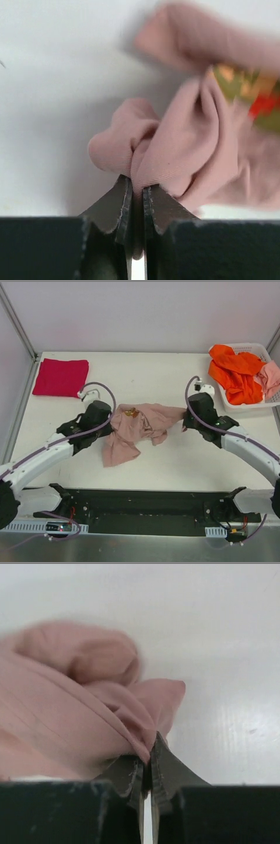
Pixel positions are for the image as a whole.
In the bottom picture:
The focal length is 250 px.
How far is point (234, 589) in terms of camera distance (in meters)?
0.250

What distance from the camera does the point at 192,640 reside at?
0.853 feet

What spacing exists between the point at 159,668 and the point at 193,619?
0.062 m

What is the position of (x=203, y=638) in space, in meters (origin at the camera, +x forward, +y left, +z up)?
(0.257, -0.066, 0.067)

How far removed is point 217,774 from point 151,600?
0.195 m

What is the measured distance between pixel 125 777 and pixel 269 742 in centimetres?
20.9

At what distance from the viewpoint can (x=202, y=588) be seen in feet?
0.845

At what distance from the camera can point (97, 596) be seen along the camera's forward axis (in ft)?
0.936

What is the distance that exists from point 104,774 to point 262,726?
20.8 centimetres

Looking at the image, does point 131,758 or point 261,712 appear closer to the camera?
point 131,758

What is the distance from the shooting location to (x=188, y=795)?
0.032 metres

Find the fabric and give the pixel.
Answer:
(37, 709)

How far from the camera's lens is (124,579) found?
0.911ft

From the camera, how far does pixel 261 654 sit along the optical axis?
244 mm

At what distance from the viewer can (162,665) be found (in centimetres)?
26.7

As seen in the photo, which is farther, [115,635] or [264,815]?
[115,635]

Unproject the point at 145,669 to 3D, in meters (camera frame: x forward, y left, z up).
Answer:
(0.272, -0.006, 0.037)

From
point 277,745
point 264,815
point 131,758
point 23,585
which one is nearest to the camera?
point 264,815
